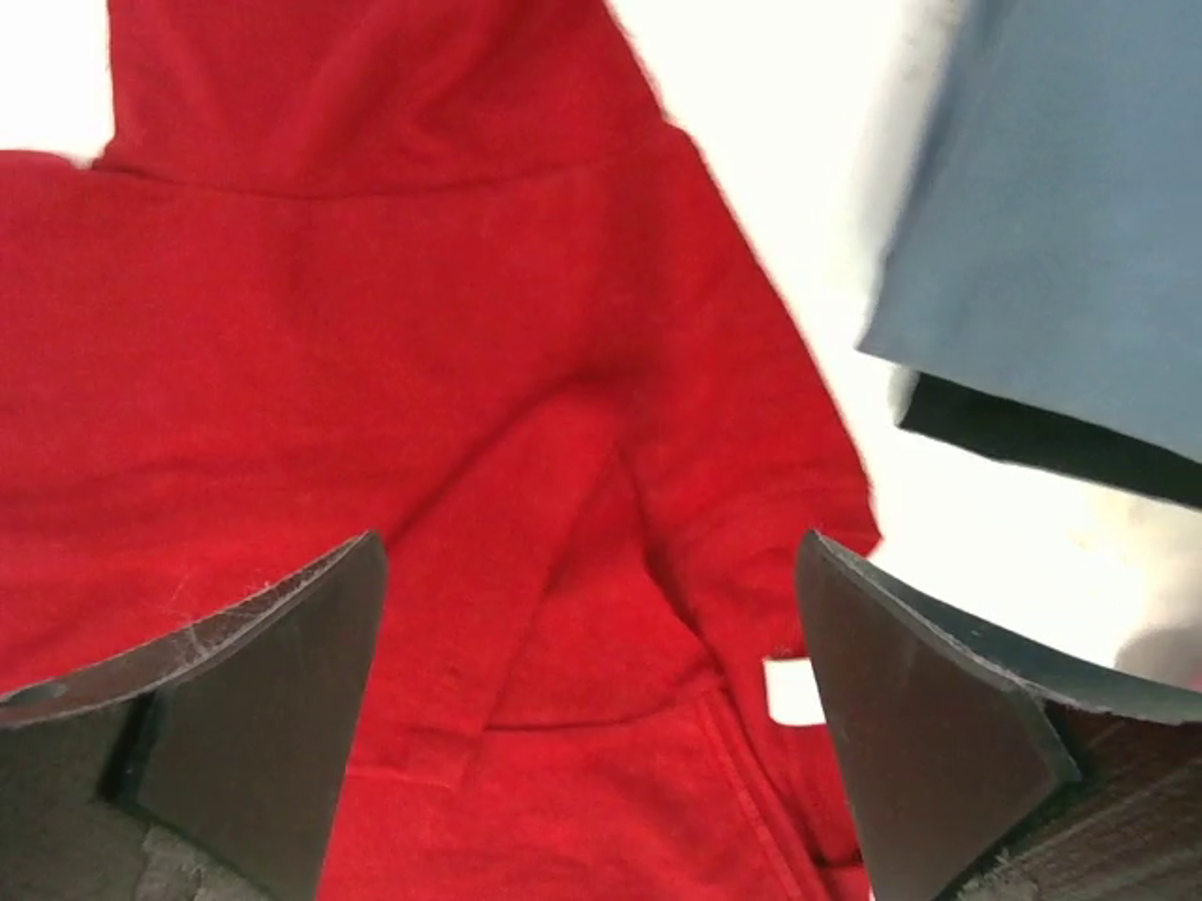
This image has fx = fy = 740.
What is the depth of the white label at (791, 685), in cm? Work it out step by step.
Physical size ≈ 2.9 cm
Endpoints: (789, 660), (797, 727)
Apparent size = sqrt((797 - 789)^2 + (727 - 660)^2) = 67 px
Depth = focal length * physical size / apparent size = 740 * 2.9 / 67 = 32.0 cm
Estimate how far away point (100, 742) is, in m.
0.06
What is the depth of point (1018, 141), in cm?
20.6
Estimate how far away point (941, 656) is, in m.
0.09
